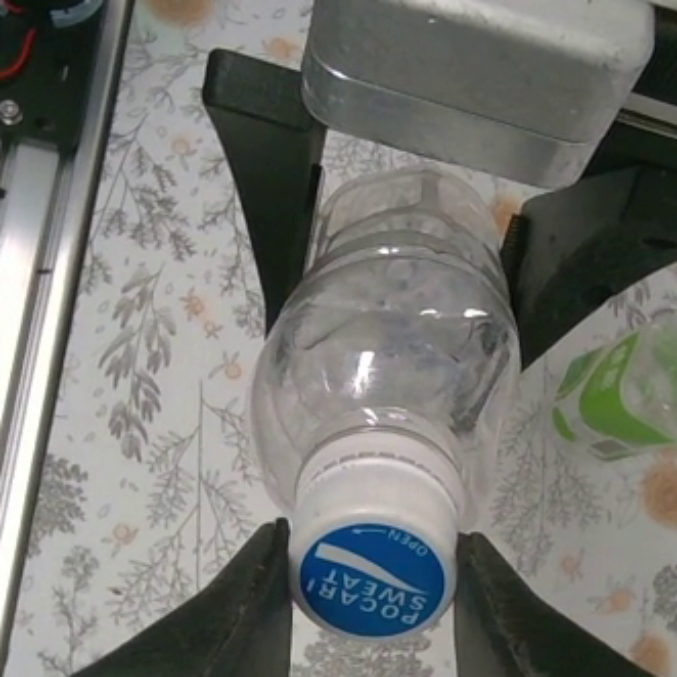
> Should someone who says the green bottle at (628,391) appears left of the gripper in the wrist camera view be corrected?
Yes.
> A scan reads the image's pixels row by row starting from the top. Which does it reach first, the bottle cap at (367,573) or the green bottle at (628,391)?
The green bottle.
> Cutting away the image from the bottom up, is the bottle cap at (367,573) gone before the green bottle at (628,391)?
Yes.
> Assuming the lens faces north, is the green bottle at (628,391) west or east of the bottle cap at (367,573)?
East.
